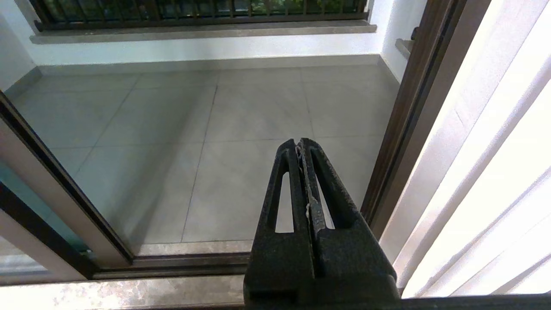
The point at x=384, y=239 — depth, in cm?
about 115.7 cm
